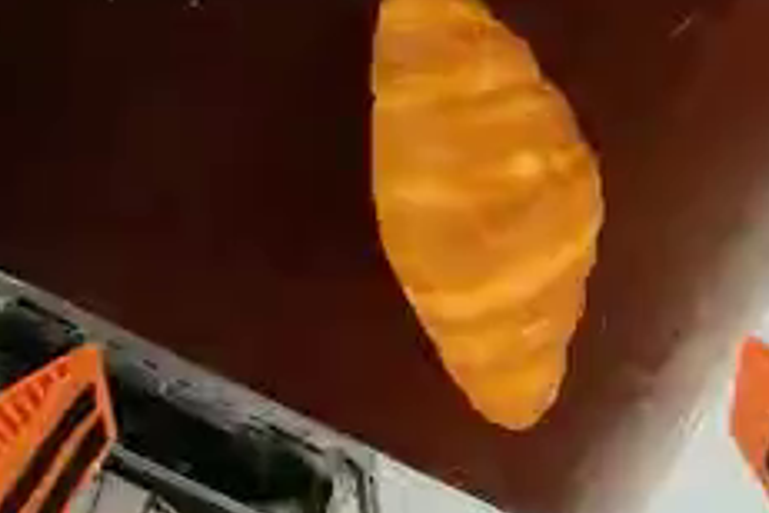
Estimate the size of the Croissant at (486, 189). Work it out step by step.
True size ~ 13.1 cm
Edge pixels: (482, 0), (493, 422)
Size in the image = sqrt((493 - 482)**2 + (422 - 0)**2) = 422 px
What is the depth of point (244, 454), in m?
1.005
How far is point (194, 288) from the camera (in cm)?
26.0
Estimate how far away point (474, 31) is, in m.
0.227
